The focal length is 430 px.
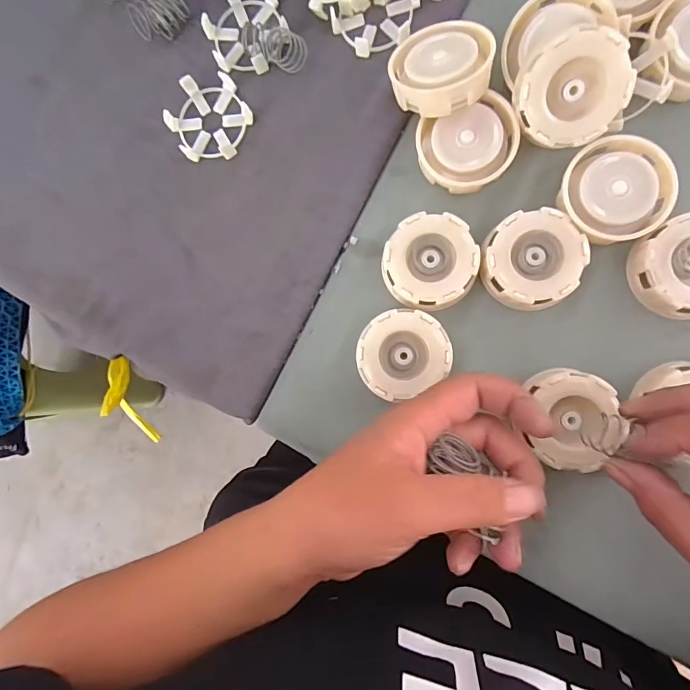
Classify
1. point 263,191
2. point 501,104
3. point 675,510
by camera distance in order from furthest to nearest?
point 263,191, point 501,104, point 675,510

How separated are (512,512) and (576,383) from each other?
0.112 metres

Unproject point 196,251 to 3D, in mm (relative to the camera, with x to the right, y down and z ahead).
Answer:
(-108, -68, 310)

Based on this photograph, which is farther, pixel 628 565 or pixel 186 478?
pixel 186 478

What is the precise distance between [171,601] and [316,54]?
0.351 meters

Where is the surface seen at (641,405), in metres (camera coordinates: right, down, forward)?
(0.147, 0.030, 0.211)

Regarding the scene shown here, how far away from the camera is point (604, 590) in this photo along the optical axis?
10.81 inches

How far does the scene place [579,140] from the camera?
0.851ft

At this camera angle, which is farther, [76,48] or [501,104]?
[76,48]

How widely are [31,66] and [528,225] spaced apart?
396 mm

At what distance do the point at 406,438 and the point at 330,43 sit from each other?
27.4 cm

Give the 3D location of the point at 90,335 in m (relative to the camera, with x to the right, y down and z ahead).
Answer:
(-0.192, -0.007, 0.321)

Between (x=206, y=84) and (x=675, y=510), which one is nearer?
(x=675, y=510)

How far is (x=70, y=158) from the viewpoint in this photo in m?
0.320

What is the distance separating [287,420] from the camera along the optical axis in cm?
30.1

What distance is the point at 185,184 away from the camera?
0.311 m

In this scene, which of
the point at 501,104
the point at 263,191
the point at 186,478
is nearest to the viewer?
the point at 501,104

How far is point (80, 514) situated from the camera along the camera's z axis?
1038 mm

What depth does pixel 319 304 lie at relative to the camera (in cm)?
30.5

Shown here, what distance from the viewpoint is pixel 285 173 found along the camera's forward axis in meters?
0.304

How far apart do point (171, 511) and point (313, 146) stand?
96.7cm

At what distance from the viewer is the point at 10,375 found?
608 millimetres

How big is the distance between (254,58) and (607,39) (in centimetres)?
21.8
